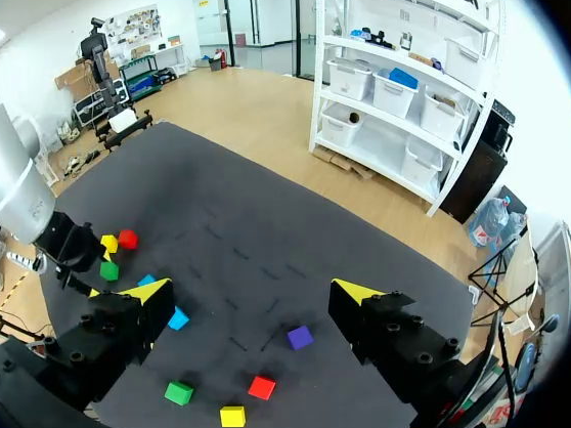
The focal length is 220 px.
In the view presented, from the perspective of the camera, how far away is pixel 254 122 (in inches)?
79.21

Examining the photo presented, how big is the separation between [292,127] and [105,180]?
5.776 feet

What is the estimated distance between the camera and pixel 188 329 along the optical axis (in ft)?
0.977

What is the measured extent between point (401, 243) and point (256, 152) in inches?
59.25

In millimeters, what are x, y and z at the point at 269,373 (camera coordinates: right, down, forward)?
(-16, 245, 267)

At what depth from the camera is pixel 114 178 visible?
19.77 inches

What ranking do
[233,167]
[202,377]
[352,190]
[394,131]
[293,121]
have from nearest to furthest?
[202,377]
[233,167]
[352,190]
[394,131]
[293,121]

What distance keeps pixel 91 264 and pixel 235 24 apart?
411.9 cm

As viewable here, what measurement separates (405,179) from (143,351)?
163.0 centimetres

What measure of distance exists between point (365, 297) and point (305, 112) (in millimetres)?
2395

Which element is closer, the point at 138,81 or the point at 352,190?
the point at 352,190

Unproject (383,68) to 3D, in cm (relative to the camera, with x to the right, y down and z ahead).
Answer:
(74.9, -103.5, 119.3)

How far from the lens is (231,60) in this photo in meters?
3.183

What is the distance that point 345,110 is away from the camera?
4.742ft

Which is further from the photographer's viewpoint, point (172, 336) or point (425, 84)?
point (425, 84)

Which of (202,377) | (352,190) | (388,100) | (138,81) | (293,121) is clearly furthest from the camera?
(138,81)

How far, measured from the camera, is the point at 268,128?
194.5cm

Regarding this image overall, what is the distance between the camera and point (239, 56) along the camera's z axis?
3127 mm

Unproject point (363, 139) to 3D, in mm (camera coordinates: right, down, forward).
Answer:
(645, -587, 1600)

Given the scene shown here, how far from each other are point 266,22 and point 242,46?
0.705 meters

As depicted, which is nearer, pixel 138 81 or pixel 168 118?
pixel 168 118

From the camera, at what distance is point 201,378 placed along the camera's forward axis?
9.78 inches

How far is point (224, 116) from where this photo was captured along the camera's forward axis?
2089 mm
